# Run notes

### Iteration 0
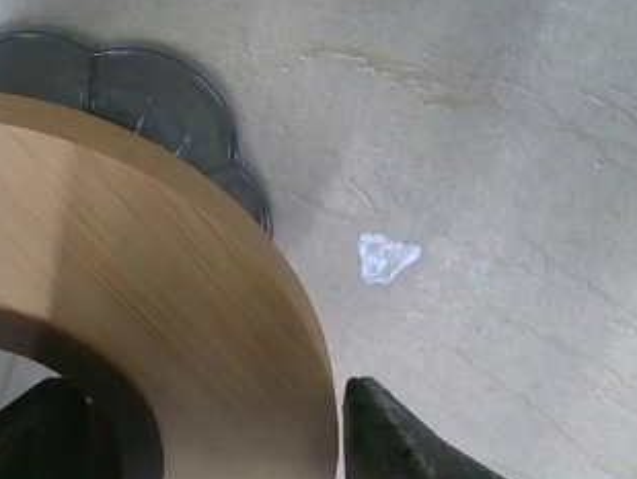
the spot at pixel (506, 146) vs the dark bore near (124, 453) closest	The dark bore near (124, 453).

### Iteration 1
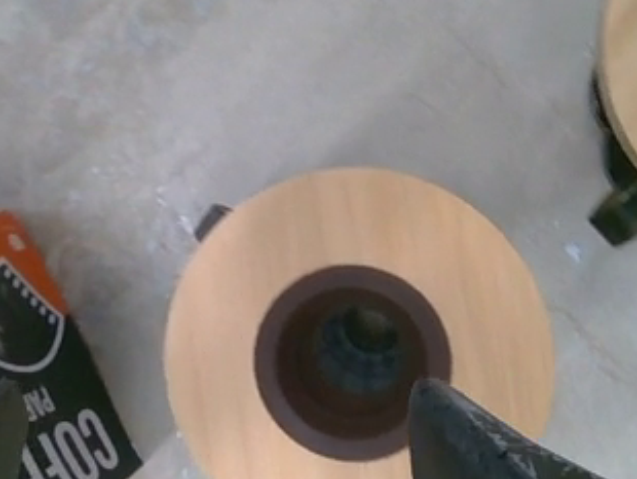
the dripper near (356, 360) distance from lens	26.6 centimetres.
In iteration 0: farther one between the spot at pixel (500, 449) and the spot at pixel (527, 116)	The spot at pixel (500, 449).
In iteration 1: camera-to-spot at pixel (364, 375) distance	26.5 centimetres.
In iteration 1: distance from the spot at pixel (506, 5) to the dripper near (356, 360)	16.3 centimetres.
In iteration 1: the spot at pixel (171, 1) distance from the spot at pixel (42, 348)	16.1 centimetres.
